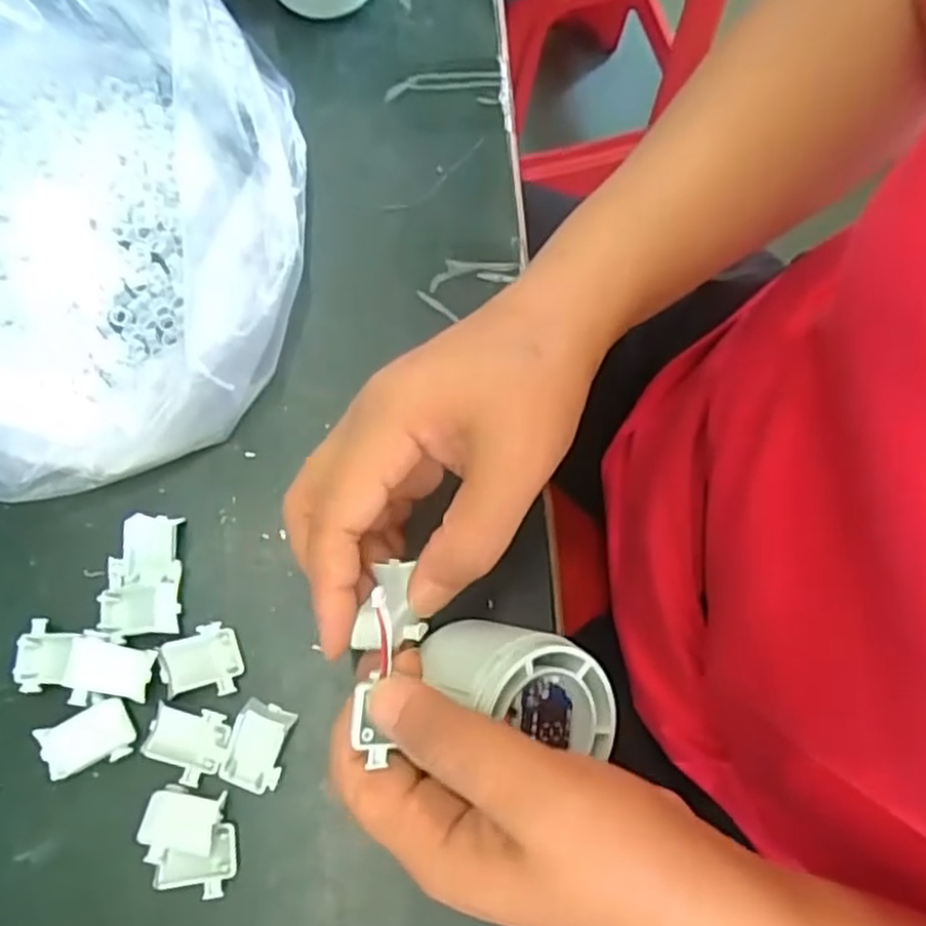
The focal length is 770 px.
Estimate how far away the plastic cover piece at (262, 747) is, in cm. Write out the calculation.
Endpoints: (273, 704), (246, 792)
Actual size ≈ 3.7 cm
Apparent size = sqrt((273 - 246)^2 + (792 - 704)^2) = 92 px
Distance from the camera = focal length * actual size / apparent size = 770 * 3.7 / 92 = 31.0 cm
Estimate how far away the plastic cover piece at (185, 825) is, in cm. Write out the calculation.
Endpoints: (140, 824), (219, 824)
Actual size ≈ 3.1 cm
Apparent size = 219 - 140 = 79 px
Distance from the camera = focal length * actual size / apparent size = 770 * 3.1 / 79 = 30.2 cm
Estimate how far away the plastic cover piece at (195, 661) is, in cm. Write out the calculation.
Endpoints: (158, 661), (244, 661)
Actual size ≈ 3.5 cm
Apparent size = 244 - 158 = 86 px
Distance from the camera = focal length * actual size / apparent size = 770 * 3.5 / 86 = 31.3 cm
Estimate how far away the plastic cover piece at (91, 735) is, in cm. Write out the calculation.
Endpoints: (39, 757), (131, 719)
Actual size ≈ 4.0 cm
Apparent size = sqrt((131 - 39)^2 + (757 - 719)^2) = 100 px
Distance from the camera = focal length * actual size / apparent size = 770 * 4.0 / 100 = 30.8 cm
